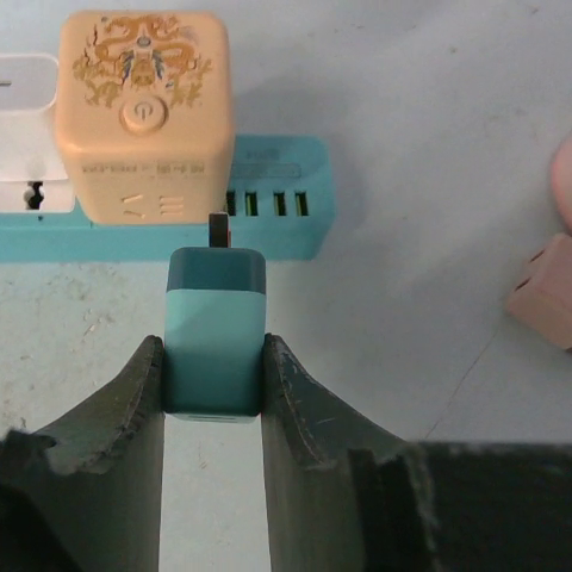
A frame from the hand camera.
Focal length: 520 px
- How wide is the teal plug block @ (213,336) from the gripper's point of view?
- It's about 2.5 cm across.
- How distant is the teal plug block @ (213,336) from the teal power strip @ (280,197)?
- They're about 11.1 cm apart.
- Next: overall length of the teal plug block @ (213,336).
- It's about 4.4 cm long.
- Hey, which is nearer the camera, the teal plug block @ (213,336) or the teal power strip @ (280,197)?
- The teal plug block is nearer.
